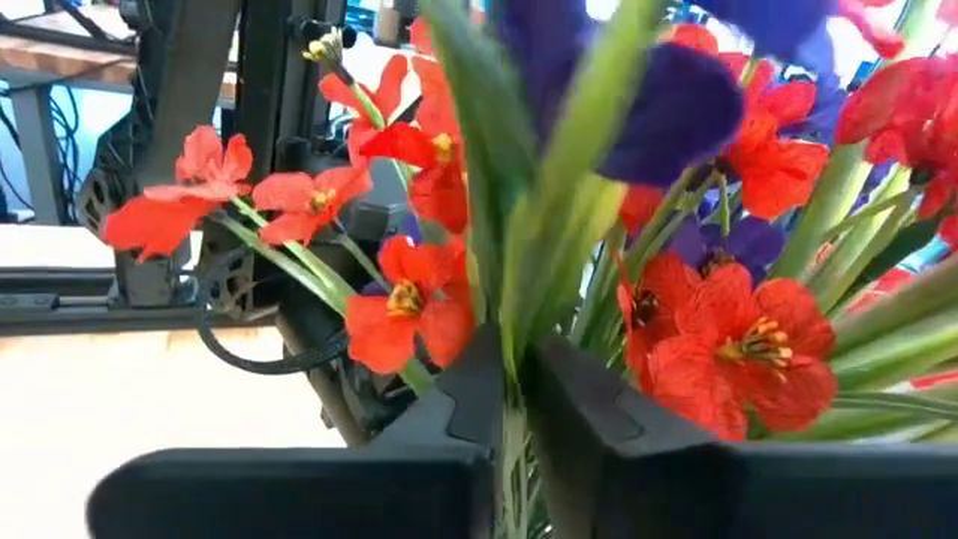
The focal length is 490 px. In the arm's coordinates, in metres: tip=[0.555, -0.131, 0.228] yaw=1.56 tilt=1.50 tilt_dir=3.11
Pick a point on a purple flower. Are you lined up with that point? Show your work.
Purple flower: at (657, 104)
Where the gripper would land, going straight down: (524, 349)
Error right in the image: about 0.007 m
Error up in the image: about -0.006 m (measured in the arm's xy plane; from this camera angle, the point appears above the landing spot)
Image right, in the arm's axes = (cos(yaw), sin(yaw)) = (cos(1.56), sin(1.56)) = (0.011, 1.000)
Image up, in the arm's axes = (-sin(yaw), cos(yaw)) = (-1.000, 0.011)
Move = error right * image right + error up * image up = 0.007 * (0.011, 1.000) + (-0.006) * (-1.000, 0.011) = (0.006, 0.007) m
New position = tip + move = (0.555, -0.131) + (0.006, 0.007) = (0.561, -0.124) m
Distance to move = sqrt(0.006^2 + 0.007^2) = 0.009 m
Lined up (within 0.02 m)? 0.009 < 0.02, so yes
